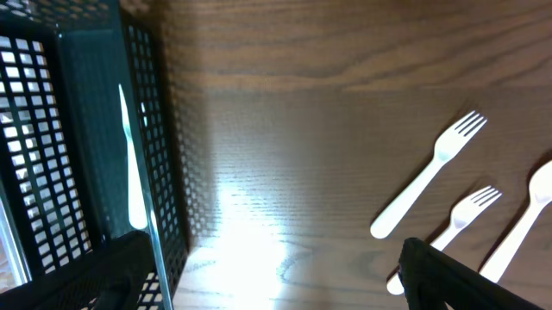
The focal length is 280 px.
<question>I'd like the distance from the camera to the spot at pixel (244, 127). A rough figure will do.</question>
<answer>Seen from the camera, the spot at pixel (244, 127) lies at a depth of 29 cm.</answer>
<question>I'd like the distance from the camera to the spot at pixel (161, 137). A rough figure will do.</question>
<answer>Seen from the camera, the spot at pixel (161, 137) lies at a depth of 27 cm.</answer>
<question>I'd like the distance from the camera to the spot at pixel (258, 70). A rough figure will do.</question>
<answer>Seen from the camera, the spot at pixel (258, 70) lies at a depth of 28 cm.</answer>
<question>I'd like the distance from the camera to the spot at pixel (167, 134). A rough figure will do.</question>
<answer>Seen from the camera, the spot at pixel (167, 134) lies at a depth of 29 cm.</answer>
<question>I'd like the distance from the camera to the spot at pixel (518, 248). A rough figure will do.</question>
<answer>Seen from the camera, the spot at pixel (518, 248) lies at a depth of 31 cm.</answer>
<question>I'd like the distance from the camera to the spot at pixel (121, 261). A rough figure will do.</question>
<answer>Seen from the camera, the spot at pixel (121, 261) lies at a depth of 8 cm.</answer>
